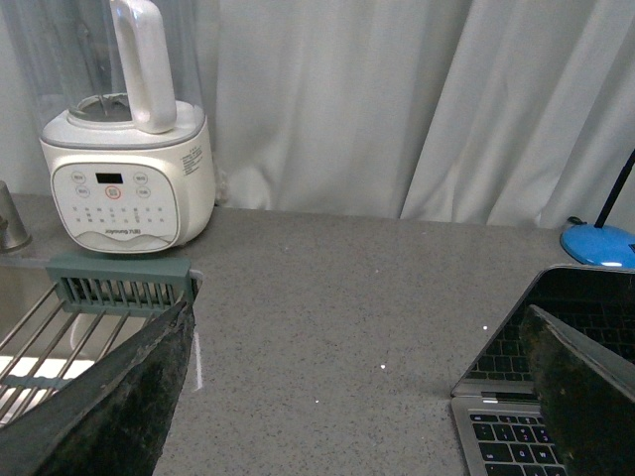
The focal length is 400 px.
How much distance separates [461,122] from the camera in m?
0.614

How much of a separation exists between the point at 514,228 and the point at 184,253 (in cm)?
56.3

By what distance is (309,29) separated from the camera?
563 mm

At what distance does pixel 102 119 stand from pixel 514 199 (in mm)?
643

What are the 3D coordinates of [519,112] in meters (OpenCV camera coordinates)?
(0.315, -0.204, 0.612)

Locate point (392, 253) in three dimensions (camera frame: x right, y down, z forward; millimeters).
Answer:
(117, 15, 617)

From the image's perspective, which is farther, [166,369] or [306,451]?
[306,451]

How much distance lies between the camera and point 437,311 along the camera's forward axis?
514 millimetres

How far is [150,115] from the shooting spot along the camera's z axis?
1.571 feet

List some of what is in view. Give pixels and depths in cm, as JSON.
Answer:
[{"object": "white countertop blender", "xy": [129, 178], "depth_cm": 48.3}, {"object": "control panel", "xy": [114, 193], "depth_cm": 49.1}]

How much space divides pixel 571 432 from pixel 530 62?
2.078 ft

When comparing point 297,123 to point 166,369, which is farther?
point 297,123

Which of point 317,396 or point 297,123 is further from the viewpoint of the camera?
point 297,123

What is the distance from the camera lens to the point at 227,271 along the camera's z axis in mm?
555

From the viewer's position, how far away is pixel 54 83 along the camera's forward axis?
0.490 m

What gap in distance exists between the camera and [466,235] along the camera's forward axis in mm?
672

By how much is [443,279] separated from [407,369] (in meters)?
0.182

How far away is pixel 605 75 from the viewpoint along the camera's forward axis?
0.564 metres
